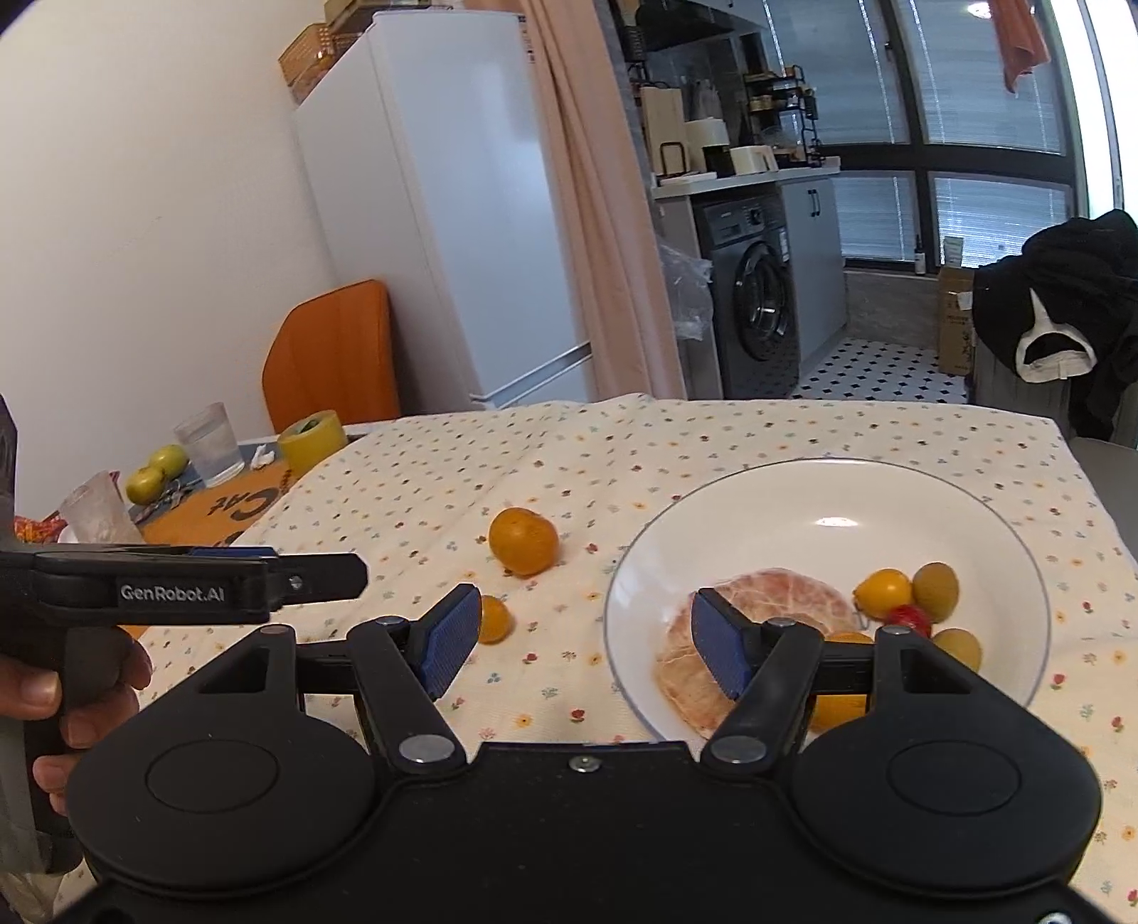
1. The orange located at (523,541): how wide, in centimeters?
roughly 4.1cm
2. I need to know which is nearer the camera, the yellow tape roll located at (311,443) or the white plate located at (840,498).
Closer: the white plate
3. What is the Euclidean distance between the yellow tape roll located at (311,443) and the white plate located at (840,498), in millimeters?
Estimated: 528mm.
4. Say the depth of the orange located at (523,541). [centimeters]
Approximately 31.1cm.
